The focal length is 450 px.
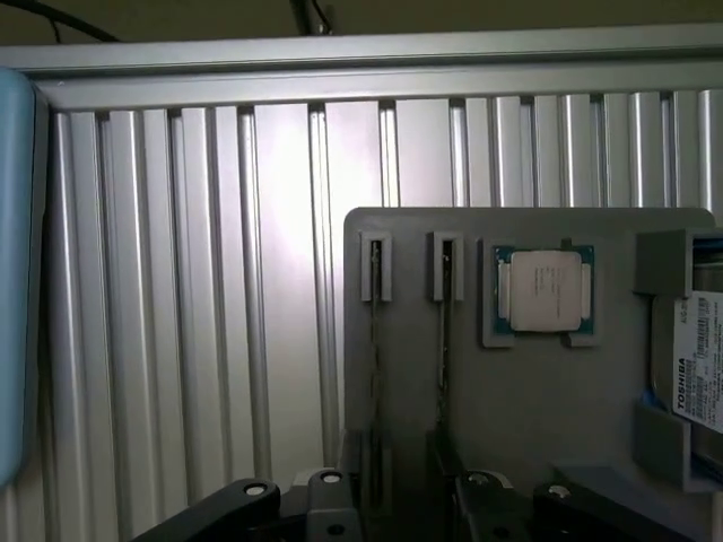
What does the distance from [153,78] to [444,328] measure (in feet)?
0.708

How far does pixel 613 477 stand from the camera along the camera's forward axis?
23.7 centimetres

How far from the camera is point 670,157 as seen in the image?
0.253 meters

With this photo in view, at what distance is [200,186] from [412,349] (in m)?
0.149

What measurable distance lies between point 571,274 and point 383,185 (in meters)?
0.111

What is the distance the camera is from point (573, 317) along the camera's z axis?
232 millimetres

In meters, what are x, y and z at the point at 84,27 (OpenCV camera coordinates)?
(-0.221, -0.199, 0.351)

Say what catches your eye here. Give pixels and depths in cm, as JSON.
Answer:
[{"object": "processor", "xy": [541, 291], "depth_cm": 23.1}]

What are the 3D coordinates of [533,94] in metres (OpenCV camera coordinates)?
(0.099, -0.104, 0.252)

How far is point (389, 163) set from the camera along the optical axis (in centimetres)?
25.1

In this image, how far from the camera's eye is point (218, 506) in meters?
0.092

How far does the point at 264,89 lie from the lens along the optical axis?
9.78 inches

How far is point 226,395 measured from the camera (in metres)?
0.251

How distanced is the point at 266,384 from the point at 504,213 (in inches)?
6.48

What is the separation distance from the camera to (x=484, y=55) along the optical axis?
0.250 meters

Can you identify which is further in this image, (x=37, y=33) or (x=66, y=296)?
(x=37, y=33)

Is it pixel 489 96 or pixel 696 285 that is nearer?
pixel 696 285
